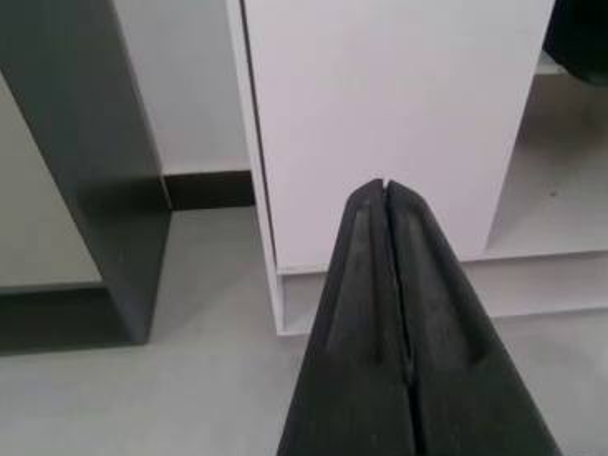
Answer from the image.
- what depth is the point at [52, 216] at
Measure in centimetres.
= 53
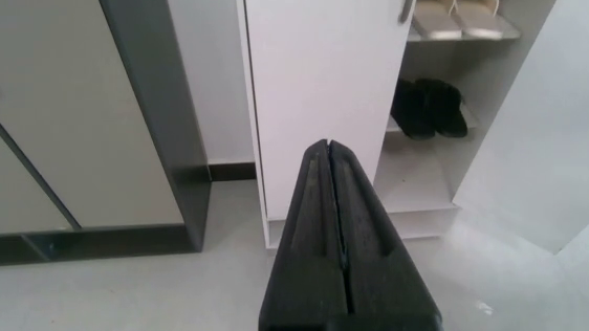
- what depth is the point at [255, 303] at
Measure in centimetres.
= 80
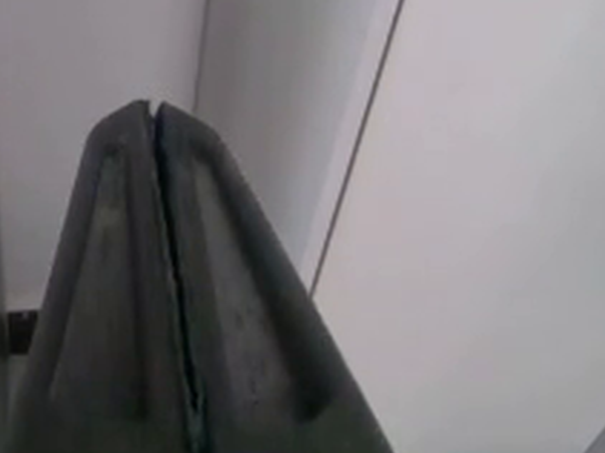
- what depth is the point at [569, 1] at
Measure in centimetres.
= 38
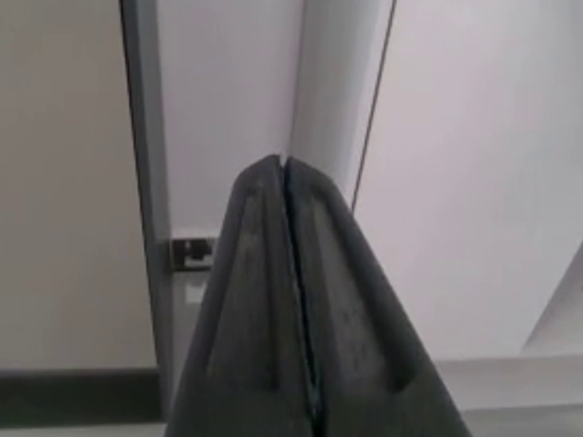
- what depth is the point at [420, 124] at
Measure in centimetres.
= 55
